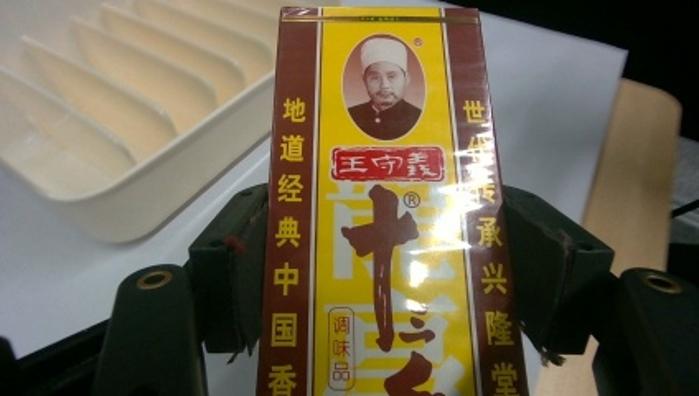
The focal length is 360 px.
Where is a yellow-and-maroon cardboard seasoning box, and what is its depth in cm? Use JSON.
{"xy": [389, 299], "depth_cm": 7.3}
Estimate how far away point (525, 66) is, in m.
0.321
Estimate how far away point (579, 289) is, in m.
0.063
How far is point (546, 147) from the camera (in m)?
0.254
